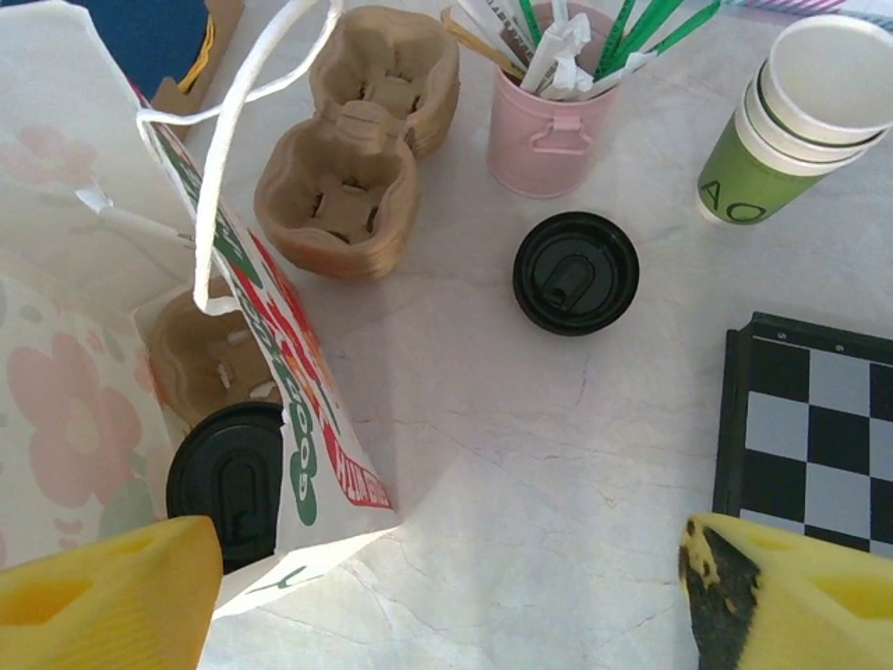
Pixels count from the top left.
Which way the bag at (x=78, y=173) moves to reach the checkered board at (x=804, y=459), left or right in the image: right.
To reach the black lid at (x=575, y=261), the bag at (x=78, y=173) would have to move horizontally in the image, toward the right.
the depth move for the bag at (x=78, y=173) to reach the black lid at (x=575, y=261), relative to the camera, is farther
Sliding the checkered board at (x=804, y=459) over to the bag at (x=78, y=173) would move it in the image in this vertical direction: up.
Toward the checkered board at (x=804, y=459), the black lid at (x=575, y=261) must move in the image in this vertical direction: down.
